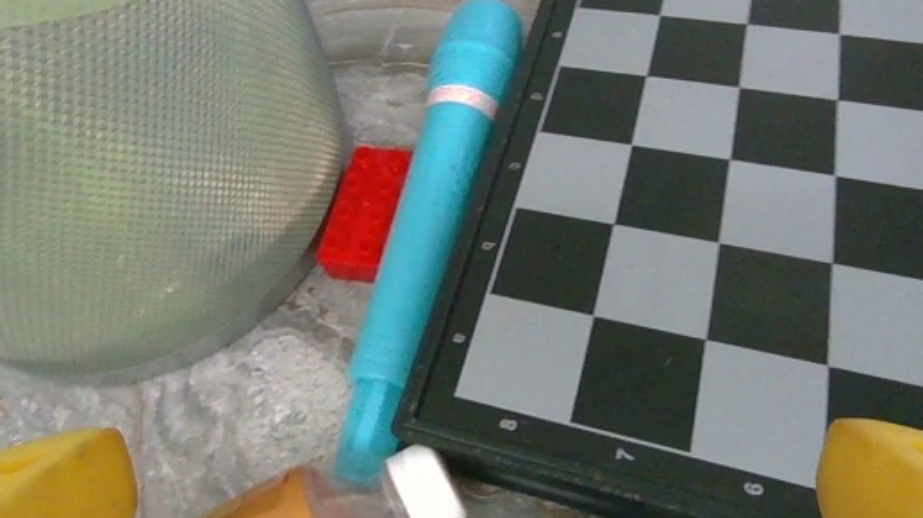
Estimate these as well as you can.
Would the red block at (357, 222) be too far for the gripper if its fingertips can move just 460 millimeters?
No.
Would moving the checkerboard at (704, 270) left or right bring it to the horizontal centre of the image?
Left.
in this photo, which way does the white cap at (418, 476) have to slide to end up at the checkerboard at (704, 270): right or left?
Right.
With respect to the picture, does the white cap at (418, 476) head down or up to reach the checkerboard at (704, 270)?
Up.
